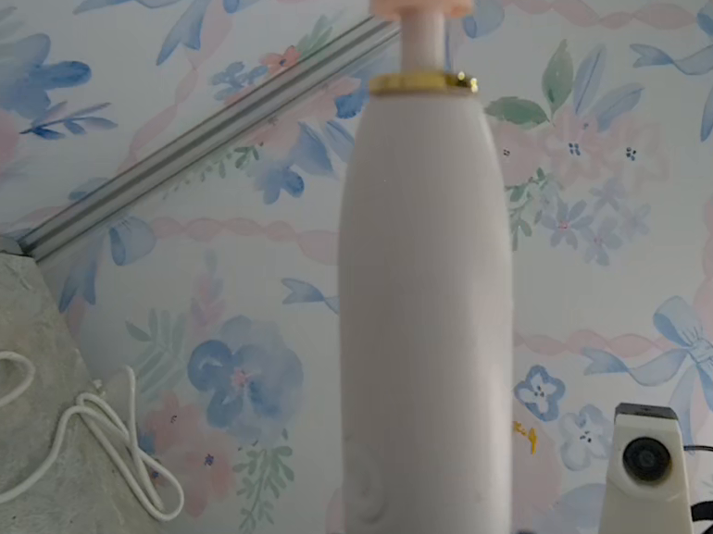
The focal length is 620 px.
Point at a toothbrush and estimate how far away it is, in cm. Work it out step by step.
Location: (421, 224)
Endpoints: (343, 199), (502, 198)
Span in the image = sqrt((502 - 343)^2 + (199 - 198)^2) = 159 px
Actual span: about 2.0 cm
Distance from the camera = focal length * actual span / span in the image = 620 * 2.0 / 159 = 7.8 cm
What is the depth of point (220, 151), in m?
0.828
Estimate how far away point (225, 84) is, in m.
0.765
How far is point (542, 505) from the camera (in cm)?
74.7
